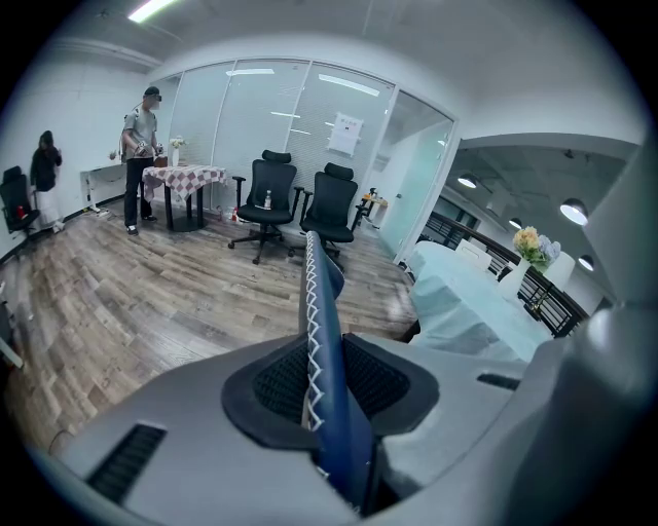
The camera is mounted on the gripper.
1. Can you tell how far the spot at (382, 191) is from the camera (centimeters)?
382.6 cm
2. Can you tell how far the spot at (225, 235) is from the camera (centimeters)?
168.4 cm
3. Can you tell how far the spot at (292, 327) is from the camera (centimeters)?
96.8 cm
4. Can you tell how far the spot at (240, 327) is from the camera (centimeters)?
84.8 cm
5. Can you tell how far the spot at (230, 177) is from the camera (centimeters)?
179.3 cm
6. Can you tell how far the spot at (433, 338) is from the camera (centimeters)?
37.9 cm
